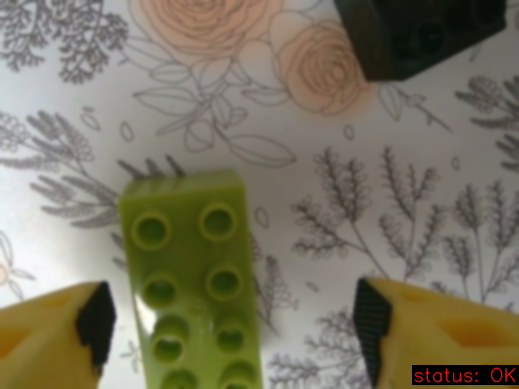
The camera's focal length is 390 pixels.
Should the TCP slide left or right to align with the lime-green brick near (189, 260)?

left

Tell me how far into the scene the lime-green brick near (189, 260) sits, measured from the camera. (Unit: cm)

10

